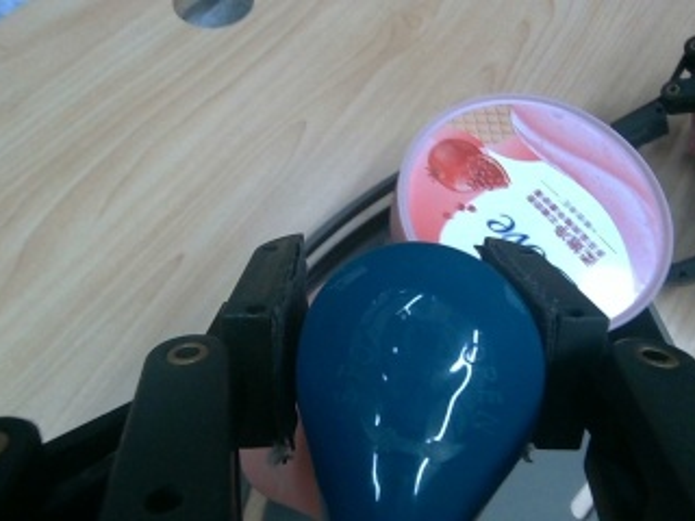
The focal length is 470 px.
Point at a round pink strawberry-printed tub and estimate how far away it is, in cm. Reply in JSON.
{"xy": [544, 207], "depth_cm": 16.2}
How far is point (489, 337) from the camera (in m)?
0.075
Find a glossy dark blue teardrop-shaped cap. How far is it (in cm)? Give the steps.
Location: (422, 380)
Edge pixels: (298, 382), (544, 382)
Size in the image = 544 - 298 = 246 px
Physical size: about 4.0 cm
Depth = focal length * physical size / size in the image = 470 * 4.0 / 246 = 7.6 cm
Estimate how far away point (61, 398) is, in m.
0.198
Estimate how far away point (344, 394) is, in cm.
7.3
